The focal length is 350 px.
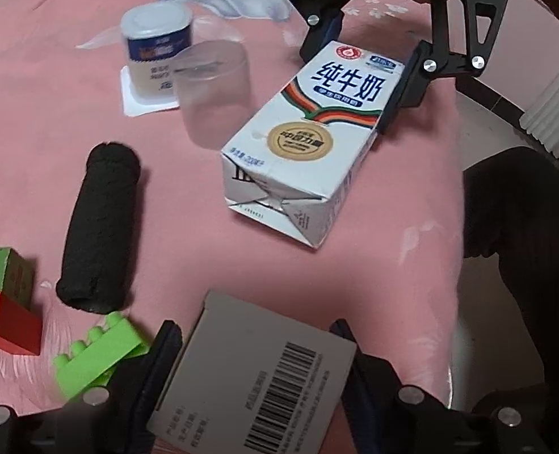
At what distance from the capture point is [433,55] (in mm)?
158

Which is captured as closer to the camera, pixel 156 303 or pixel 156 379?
pixel 156 379

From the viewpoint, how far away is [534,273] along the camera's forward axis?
422 millimetres

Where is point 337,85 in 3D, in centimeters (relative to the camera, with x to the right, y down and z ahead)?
(3.0, -7.1, 16.2)

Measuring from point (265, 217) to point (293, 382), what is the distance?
8.5 centimetres

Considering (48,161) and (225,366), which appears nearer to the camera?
(225,366)

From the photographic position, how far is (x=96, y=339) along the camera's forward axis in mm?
126

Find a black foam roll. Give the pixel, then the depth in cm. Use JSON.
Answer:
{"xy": [104, 230], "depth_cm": 14.4}

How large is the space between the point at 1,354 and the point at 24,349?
0.024 m

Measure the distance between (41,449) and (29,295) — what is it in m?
0.120

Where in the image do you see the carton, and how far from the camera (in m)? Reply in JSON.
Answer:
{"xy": [305, 139], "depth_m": 0.137}

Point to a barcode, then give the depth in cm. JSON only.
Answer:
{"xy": [281, 400], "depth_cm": 7.6}

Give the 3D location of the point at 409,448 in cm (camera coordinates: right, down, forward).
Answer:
(2.9, 4.7, 6.0)

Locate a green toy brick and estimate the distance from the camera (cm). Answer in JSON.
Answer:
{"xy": [98, 360], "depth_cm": 12.0}

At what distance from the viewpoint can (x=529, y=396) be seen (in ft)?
1.866

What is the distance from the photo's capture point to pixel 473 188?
497mm

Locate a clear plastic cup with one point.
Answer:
(214,99)

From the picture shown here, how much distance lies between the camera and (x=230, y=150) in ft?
0.434

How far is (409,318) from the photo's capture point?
0.159 meters

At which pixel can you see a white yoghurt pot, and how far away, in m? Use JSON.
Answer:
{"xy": [158, 48], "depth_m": 0.182}

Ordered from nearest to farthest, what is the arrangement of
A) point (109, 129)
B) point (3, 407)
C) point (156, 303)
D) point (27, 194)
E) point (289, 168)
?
point (3, 407) → point (289, 168) → point (156, 303) → point (27, 194) → point (109, 129)

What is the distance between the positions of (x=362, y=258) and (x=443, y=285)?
5.5cm

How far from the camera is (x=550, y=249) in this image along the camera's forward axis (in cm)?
39.2
